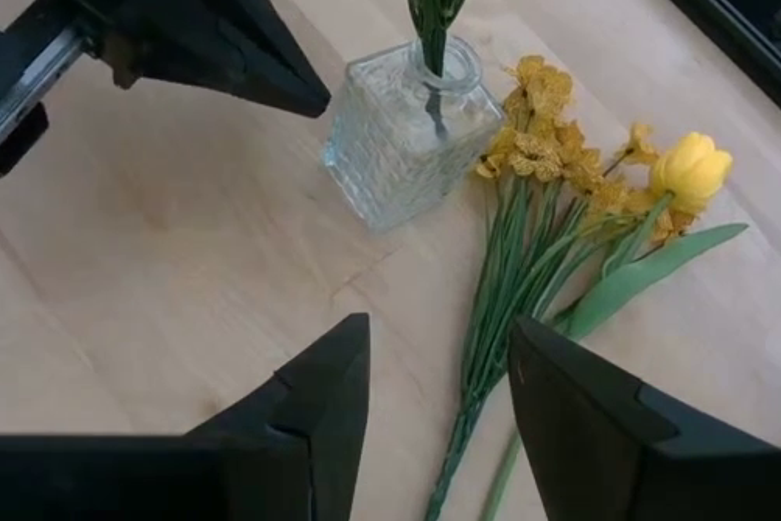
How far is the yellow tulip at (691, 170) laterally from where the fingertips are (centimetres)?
Right: 16 cm

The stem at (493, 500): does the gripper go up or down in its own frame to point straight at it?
Down

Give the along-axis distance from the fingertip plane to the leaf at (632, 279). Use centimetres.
14 cm

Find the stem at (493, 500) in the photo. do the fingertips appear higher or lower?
Higher

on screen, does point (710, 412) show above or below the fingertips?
Below

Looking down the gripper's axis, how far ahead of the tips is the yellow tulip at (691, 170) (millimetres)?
183 mm

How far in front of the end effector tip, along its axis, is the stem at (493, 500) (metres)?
0.07 m

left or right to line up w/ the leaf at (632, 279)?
Right

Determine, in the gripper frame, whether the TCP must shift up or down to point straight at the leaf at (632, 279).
Down

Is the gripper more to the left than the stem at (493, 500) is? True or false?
True

